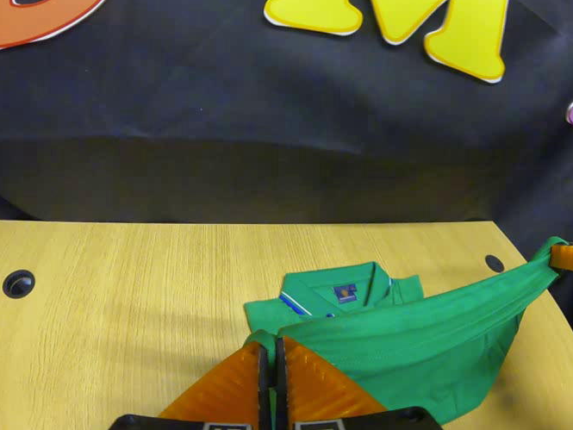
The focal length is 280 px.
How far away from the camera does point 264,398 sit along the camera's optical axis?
0.256 ft

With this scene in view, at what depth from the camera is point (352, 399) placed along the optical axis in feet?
0.249

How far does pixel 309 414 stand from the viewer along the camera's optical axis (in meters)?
0.069

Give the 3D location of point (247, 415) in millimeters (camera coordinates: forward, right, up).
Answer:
(67, -13, -74)

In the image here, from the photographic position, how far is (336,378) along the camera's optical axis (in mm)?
92

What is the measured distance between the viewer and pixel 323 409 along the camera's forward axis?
0.234ft

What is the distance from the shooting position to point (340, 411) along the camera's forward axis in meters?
0.069

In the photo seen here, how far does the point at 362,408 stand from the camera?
0.069 meters

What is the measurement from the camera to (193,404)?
72mm

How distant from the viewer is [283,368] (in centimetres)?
10.5

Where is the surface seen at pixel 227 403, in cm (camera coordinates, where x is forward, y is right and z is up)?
(7.4, -2.1, -7.5)

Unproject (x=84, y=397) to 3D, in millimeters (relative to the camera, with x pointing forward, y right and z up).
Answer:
(159, -207, -206)
